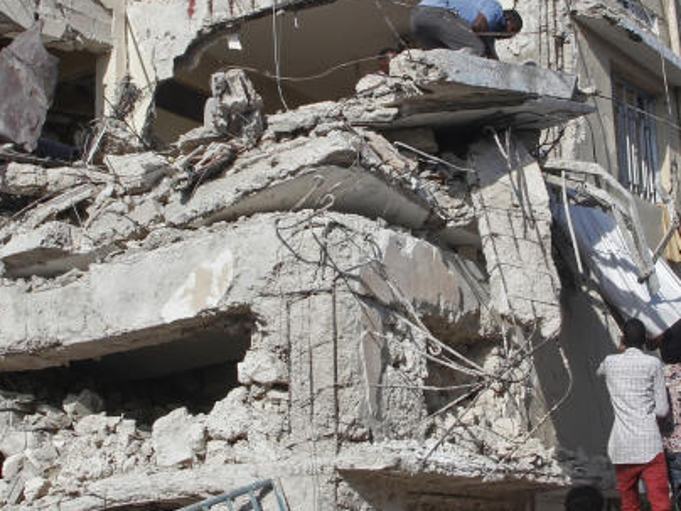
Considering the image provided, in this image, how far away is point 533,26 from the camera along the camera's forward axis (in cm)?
1142

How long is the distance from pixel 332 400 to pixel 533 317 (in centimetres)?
167

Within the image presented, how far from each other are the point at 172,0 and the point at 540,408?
18.4 feet

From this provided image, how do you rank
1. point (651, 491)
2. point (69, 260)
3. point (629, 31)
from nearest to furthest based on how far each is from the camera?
point (651, 491), point (69, 260), point (629, 31)

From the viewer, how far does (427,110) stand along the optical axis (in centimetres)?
987

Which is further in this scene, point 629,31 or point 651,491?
point 629,31

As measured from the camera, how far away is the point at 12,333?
10.1 m

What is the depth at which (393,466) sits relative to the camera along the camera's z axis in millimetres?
8528

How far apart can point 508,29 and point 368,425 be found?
4.08 meters

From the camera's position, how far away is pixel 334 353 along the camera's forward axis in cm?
879

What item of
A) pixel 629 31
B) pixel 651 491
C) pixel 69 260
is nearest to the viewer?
pixel 651 491

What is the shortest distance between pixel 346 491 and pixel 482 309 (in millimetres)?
1925

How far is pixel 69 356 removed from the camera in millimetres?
10155

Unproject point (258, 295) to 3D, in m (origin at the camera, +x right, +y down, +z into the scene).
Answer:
(-0.51, 0.25, 9.05)

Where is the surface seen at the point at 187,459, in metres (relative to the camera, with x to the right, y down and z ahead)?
(-0.95, 1.27, 9.01)

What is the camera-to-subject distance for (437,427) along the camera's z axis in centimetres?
915

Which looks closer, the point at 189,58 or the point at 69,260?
the point at 69,260

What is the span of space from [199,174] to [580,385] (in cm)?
352

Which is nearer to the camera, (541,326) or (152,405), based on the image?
(541,326)

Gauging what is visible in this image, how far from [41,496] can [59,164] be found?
295 cm

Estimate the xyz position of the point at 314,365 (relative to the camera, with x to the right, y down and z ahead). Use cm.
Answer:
(-16, 66, 880)

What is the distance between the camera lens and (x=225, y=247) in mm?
9277

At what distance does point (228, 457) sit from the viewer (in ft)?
29.1
